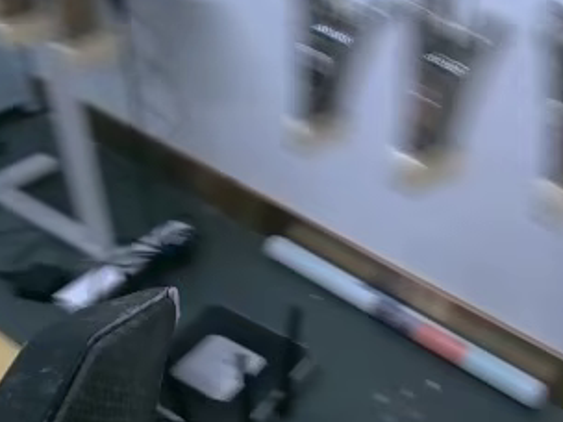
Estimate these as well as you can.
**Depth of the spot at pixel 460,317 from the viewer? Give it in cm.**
Around 124 cm

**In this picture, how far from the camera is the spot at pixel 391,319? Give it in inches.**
Around 50 in

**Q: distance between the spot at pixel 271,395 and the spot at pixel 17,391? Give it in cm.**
Around 107 cm

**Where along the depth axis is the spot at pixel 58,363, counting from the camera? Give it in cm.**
Around 8 cm

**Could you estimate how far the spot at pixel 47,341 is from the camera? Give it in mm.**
Around 82 mm

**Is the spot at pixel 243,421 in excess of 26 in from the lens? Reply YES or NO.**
YES

